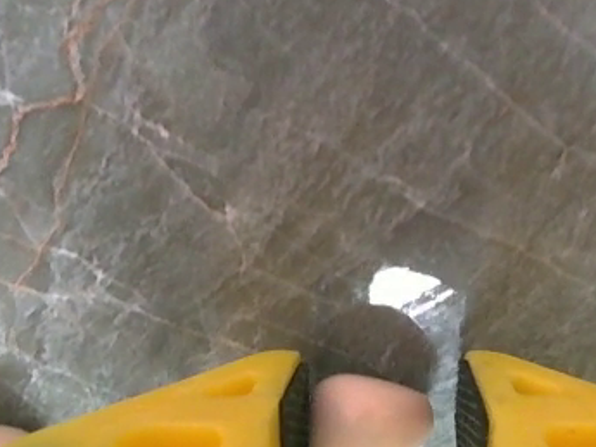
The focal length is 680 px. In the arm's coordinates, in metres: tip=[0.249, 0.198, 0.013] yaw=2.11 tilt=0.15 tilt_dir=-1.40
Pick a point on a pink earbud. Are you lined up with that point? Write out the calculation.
Pink earbud: pixel (361, 418)
Where the gripper would land: (384, 381)
Gap right in the image ≈ -0.002 m
Gap up in the image ≈ 0.000 m
Image right, in the arm's axes = (cos(yaw), sin(yaw)) = (cos(2.11), sin(2.11)) = (-0.513, 0.858)
Image up, in the arm's axes = (-sin(yaw), cos(yaw)) = (-0.858, -0.513)
Move = gap right × image right + gap up × image up = -0.002 × (-0.513, 0.858) + 0.000 × (-0.858, -0.513) = (0.001, -0.002) m
Goal = tip + move = (0.249, 0.198) + (0.001, -0.002) = (0.250, 0.196) m
Distance to move = √(0.001² + (-0.002)²) = 0.002 m
Lined up (within 0.02 m)? 0.002 < 0.02, so yes
